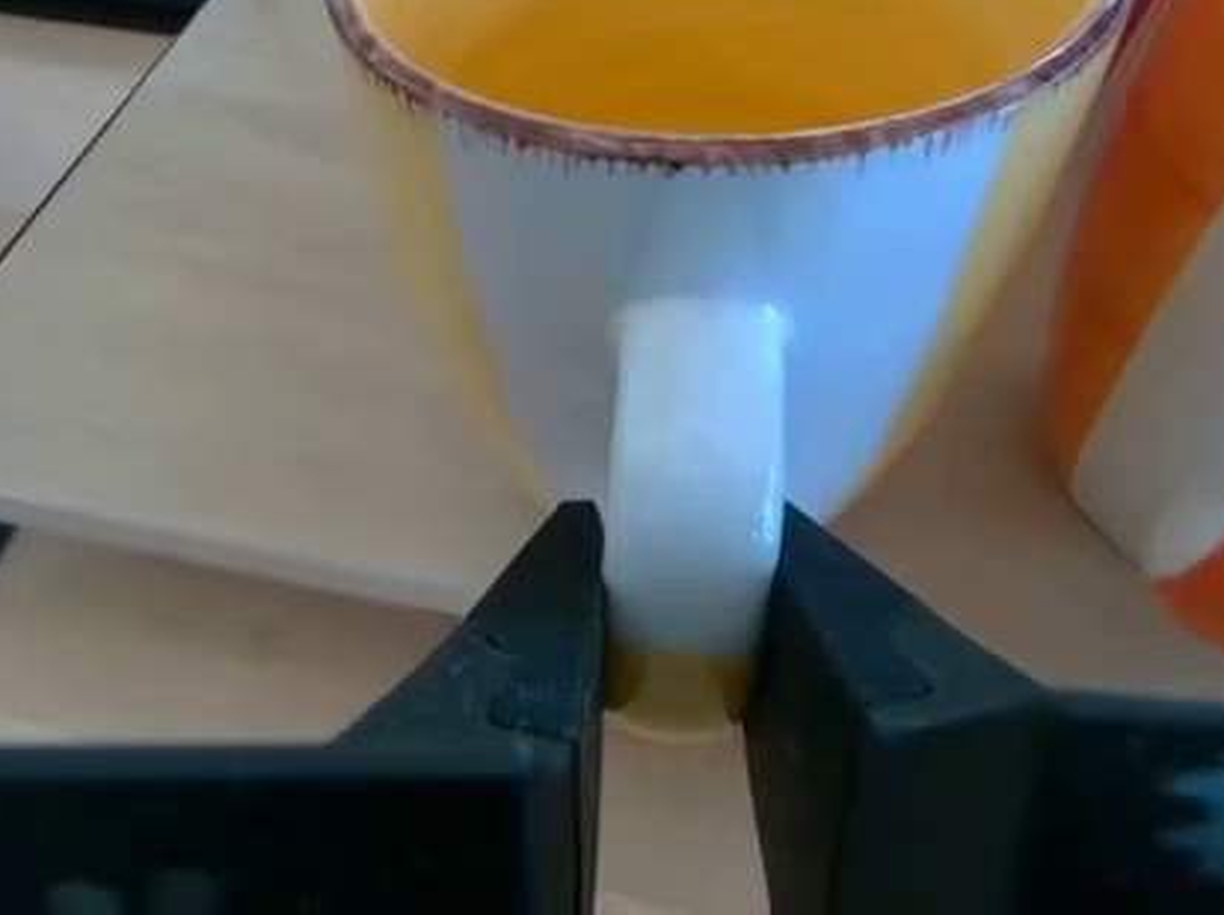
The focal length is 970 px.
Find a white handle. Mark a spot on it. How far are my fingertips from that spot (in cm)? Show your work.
Where the fingertips would meet: pixel (649, 547), depth: about 10.9 cm
White handle: pixel (692, 519), depth: about 8.7 cm
Ahead = object depth - fingertip depth = 8.7 - 10.9 = -2.2 cm
Right of the fingertips: about 0.2 cm
Down from the fingertips: about -0.6 cm
Total distance = sqrt(ahead^2 + right^2 + down^2) = sqrt((-2.2)^2 + 0.2^2 + (-0.6)^2) = 2.3 cm
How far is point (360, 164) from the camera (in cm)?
24.3
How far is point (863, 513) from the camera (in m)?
0.18
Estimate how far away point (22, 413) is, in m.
0.20
